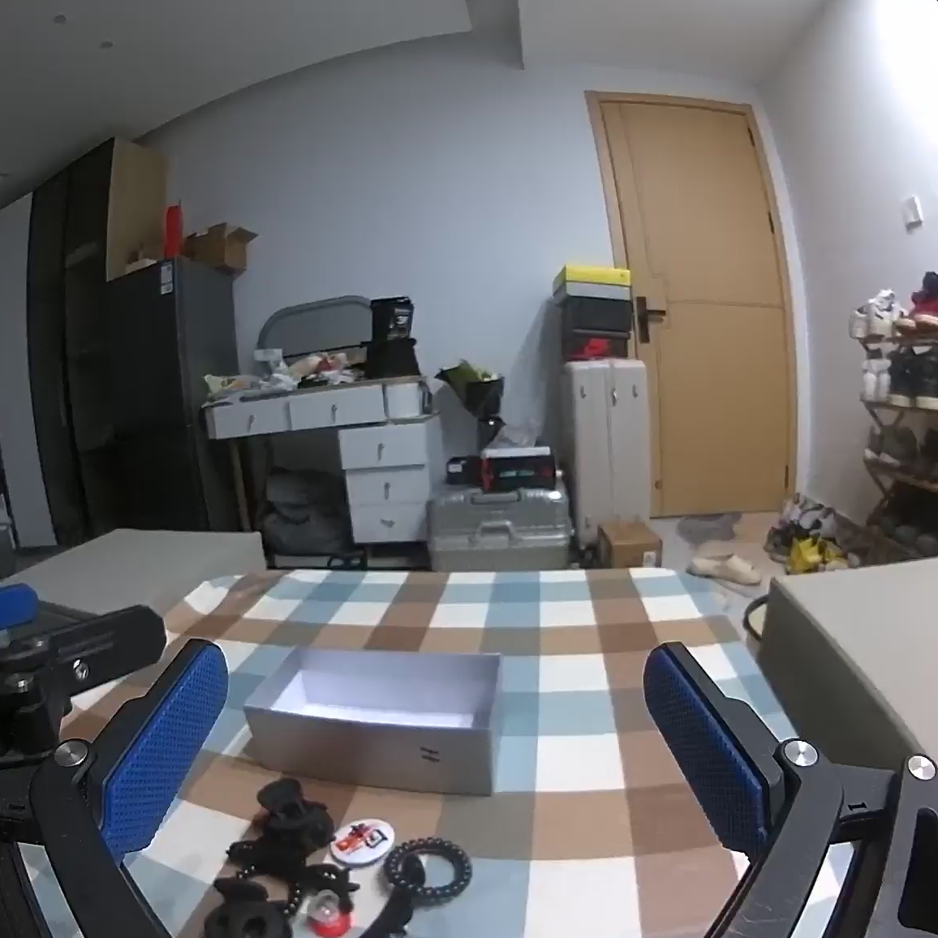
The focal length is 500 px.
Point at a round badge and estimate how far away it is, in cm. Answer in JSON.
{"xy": [363, 841], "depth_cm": 26.1}
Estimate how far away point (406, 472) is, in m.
1.903
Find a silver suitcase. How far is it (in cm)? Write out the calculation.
Position in the image: (475, 530)
Opposite edges: (428, 533), (571, 524)
Apparent span = √((571 - 428)² + (533 - 524)²) = 143 px
True span ≈ 47.3 cm
Distance = focal length × true span / apparent span = 500 × 47.3 / 143 = 165.4 cm
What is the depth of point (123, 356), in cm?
195.1
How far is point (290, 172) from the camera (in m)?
2.091
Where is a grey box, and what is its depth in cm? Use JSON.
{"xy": [440, 746], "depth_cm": 30.0}
